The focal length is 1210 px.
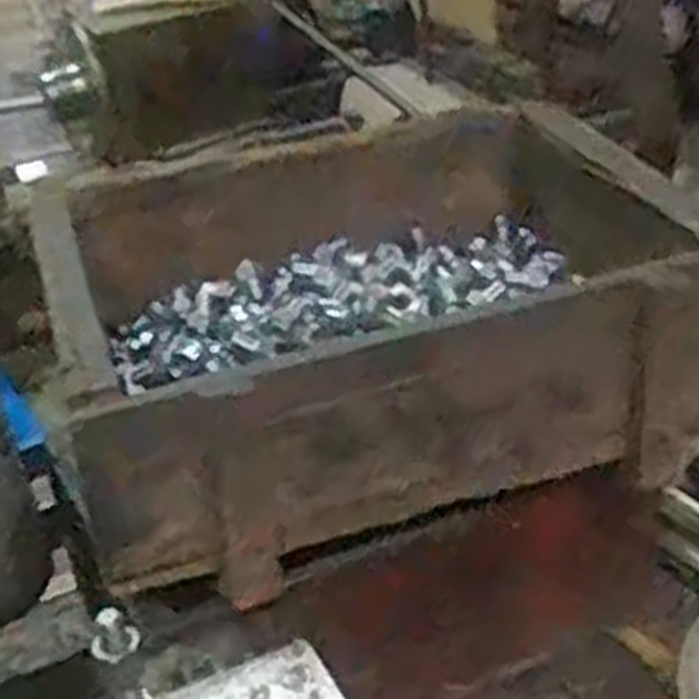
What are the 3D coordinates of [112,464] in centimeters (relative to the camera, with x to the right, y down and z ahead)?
(-12.4, 6.0, 63.7)

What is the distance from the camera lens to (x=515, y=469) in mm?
719

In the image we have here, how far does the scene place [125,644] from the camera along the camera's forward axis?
0.513 metres

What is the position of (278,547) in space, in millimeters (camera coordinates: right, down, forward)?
(-39, 109, 667)

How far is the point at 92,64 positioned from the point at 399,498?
81.3 cm

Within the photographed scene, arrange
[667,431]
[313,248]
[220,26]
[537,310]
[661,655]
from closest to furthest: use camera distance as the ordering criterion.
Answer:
[537,310]
[667,431]
[661,655]
[313,248]
[220,26]

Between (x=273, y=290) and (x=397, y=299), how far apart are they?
102 mm

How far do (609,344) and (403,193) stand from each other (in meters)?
0.301

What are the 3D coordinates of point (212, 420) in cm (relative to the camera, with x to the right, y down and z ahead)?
(-7.0, 3.6, 62.4)

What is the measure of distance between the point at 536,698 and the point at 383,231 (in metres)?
0.367

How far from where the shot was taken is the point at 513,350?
672mm

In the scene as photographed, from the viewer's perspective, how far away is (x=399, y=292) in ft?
2.632

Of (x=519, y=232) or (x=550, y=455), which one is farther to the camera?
(x=519, y=232)

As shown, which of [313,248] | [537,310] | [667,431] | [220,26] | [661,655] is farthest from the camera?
[220,26]

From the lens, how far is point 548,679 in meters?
0.804

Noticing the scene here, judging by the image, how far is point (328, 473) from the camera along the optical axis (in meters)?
0.667

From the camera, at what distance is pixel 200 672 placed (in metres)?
0.625

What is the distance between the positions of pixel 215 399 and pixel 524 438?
0.196 meters

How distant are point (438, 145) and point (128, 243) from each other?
0.247 meters

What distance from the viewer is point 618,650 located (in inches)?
33.25

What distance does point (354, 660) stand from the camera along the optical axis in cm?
77.4

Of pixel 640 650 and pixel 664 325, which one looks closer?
pixel 664 325

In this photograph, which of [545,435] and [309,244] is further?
[309,244]
